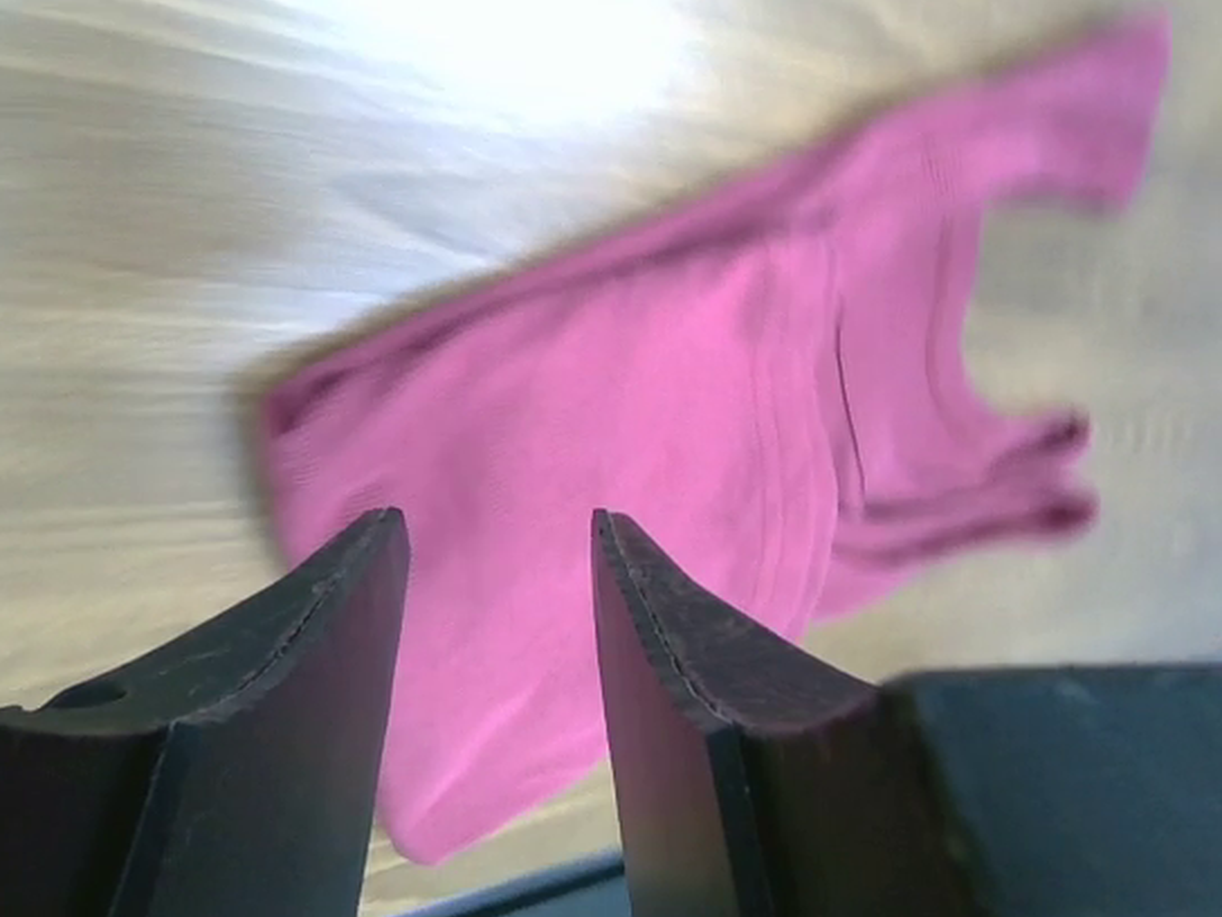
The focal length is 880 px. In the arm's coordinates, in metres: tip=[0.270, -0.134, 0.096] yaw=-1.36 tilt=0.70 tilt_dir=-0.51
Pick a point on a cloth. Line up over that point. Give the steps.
Cloth: pixel (733, 374)
Spot straight below the gripper: (357, 399)
Error right in the picture: about 0.120 m
Error up in the picture: about -0.014 m (as if seen from straight overhead; perspective puts the point's pixel above the landing spot)
Picture right, in the arm's axes = (cos(yaw), sin(yaw)) = (cos(-1.36), sin(-1.36)) = (0.209, -0.978)
Picture up, in the arm's axes = (-sin(yaw), cos(yaw)) = (0.978, 0.209)
Move = error right * picture right + error up * picture up = 0.120 * (0.209, -0.978) + (-0.014) * (0.978, 0.209) = (0.011, -0.120) m
Target = tip + move = (0.270, -0.134) + (0.011, -0.120) = (0.281, -0.254) m
Distance to move = sqrt(0.011^2 + (-0.120)^2) = 0.121 m
Lined up before the move (within 0.02 m)? 0.121 >= 0.02, so no
